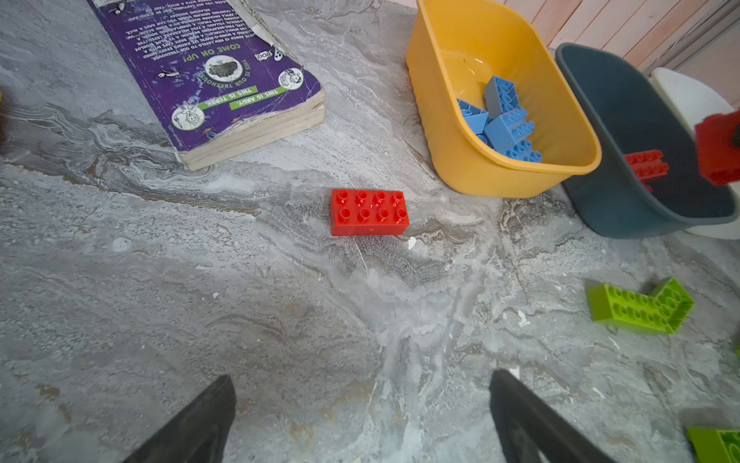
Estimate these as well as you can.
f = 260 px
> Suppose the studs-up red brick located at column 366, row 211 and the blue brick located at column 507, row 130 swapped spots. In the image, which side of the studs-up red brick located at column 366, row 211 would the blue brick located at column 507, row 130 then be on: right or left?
left
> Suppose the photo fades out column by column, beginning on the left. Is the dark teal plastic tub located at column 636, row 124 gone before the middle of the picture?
no
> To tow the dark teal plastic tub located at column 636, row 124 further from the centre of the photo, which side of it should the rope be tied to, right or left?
right
